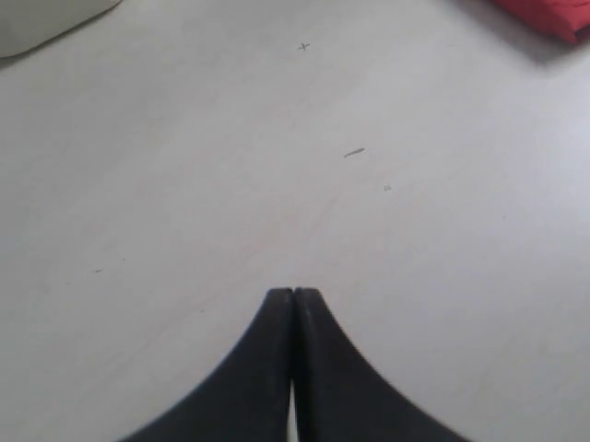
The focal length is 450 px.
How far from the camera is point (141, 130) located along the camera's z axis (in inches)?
11.97

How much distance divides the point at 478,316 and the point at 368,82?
0.540ft

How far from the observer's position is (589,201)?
9.40 inches

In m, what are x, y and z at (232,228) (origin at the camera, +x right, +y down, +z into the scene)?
(-0.034, 0.016, 0.254)

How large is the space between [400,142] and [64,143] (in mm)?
220

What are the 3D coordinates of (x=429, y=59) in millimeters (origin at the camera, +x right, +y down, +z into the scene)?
(92, -96, 309)

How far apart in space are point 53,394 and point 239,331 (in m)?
0.09

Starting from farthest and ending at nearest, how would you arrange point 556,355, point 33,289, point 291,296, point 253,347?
point 33,289 → point 556,355 → point 291,296 → point 253,347

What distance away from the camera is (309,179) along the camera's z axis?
266mm

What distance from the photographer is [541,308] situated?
21.2 cm

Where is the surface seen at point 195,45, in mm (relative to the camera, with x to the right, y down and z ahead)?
(-74, -118, 345)

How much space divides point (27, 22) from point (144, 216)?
201mm

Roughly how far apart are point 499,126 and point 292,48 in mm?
152

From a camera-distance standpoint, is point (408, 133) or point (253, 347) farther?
point (408, 133)

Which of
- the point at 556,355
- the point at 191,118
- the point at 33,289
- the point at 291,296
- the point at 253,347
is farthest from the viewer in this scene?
the point at 191,118

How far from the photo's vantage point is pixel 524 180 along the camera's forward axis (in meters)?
0.25

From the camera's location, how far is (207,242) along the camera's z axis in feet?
0.82

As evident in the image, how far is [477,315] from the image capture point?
0.701 ft

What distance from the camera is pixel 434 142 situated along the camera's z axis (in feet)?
0.89

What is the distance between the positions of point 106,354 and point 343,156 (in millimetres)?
166

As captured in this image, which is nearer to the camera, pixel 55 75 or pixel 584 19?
pixel 584 19

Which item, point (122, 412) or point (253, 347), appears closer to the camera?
point (253, 347)

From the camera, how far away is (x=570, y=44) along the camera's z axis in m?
0.30
